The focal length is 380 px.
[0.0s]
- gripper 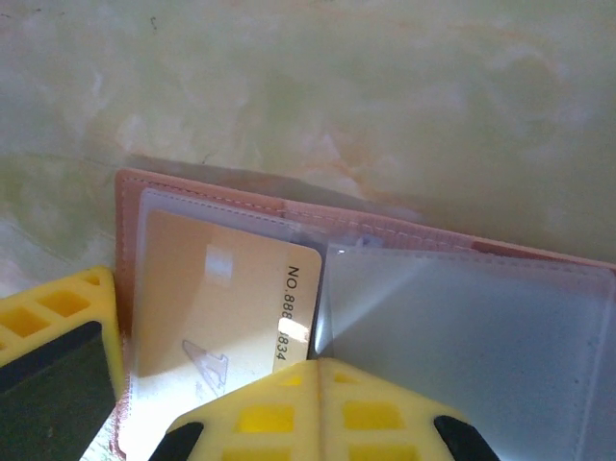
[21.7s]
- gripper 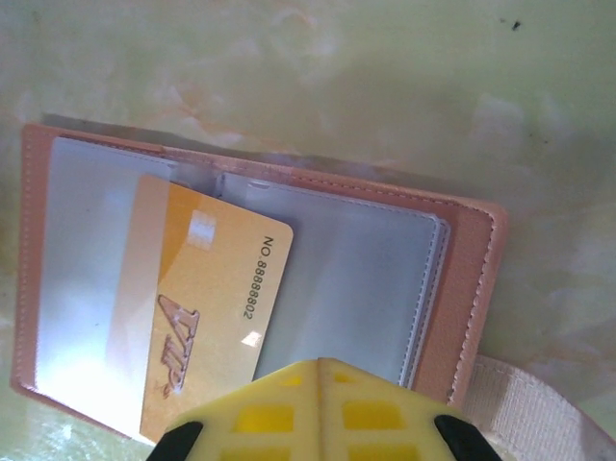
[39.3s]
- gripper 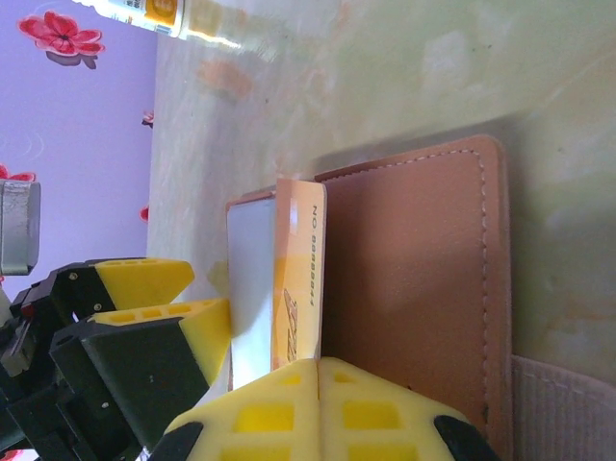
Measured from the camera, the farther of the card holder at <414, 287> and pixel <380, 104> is pixel <380, 104>.
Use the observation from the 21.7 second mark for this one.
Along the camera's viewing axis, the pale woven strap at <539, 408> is 10.0 cm out.
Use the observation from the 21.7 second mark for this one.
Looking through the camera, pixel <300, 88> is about 11.0 cm away.
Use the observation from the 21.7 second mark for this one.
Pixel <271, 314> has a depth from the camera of 11.5 cm.
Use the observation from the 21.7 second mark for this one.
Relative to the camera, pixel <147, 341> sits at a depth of 12.7 cm.
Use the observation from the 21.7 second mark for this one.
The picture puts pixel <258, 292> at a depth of 11.4 cm.
